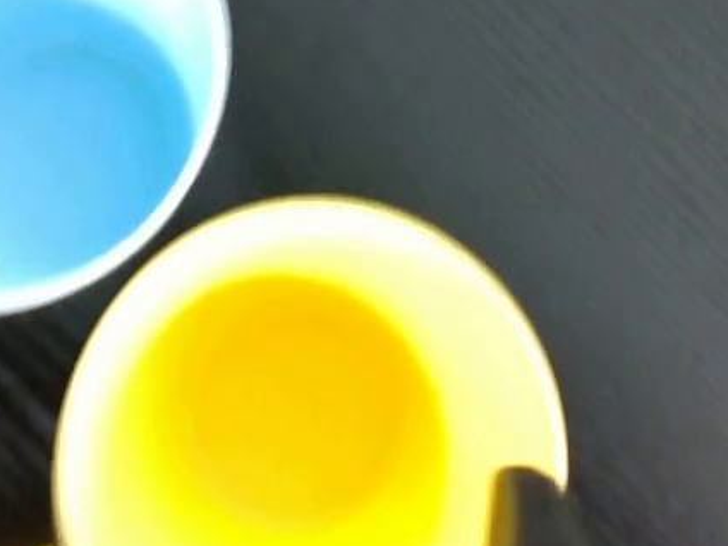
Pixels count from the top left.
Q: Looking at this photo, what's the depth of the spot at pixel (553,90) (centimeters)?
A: 25.7cm.
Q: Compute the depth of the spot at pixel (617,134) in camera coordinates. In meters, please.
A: 0.260m.
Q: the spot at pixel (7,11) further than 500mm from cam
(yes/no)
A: No.
